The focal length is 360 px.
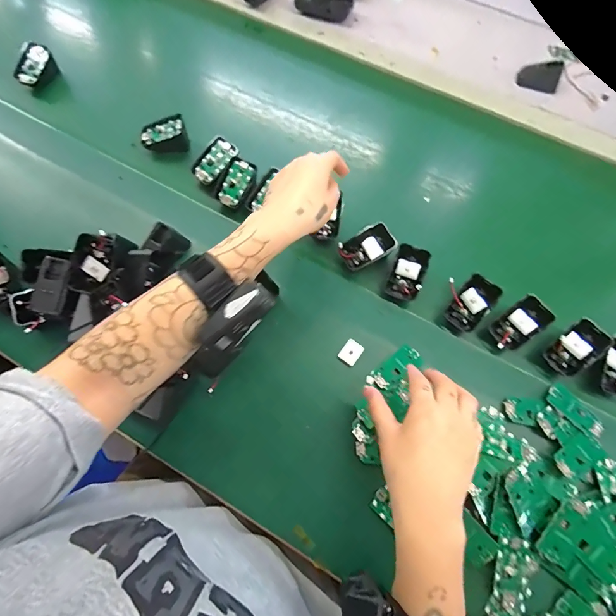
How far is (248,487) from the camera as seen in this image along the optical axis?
490mm

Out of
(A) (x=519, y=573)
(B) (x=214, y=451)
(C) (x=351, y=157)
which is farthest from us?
(C) (x=351, y=157)

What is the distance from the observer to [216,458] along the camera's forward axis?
50.1 centimetres

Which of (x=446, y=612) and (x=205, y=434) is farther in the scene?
(x=205, y=434)

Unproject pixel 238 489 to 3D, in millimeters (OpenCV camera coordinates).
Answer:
(-93, 245, 488)

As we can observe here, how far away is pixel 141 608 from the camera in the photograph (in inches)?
7.85

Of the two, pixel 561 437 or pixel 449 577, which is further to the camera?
pixel 561 437

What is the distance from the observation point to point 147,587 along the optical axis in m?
0.210

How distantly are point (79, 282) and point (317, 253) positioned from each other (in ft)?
0.973

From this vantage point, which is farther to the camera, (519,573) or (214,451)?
(214,451)

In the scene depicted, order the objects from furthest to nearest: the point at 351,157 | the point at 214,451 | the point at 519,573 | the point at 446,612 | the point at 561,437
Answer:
the point at 351,157
the point at 214,451
the point at 561,437
the point at 519,573
the point at 446,612

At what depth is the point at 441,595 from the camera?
0.877 feet

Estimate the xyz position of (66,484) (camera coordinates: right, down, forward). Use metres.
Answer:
(-0.169, 0.123, 0.253)

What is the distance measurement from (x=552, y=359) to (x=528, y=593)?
0.247 metres

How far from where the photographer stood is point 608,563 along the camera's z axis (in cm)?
35.1

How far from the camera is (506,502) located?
0.364 metres

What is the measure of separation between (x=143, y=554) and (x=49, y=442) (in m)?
0.093

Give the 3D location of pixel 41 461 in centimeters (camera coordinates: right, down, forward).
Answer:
(-16.8, 9.7, 22.8)

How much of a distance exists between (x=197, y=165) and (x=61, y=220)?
0.213 m

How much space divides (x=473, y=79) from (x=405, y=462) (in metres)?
0.683

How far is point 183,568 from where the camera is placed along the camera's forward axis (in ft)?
0.786

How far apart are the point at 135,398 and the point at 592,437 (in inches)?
18.78

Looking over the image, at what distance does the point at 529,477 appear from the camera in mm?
390
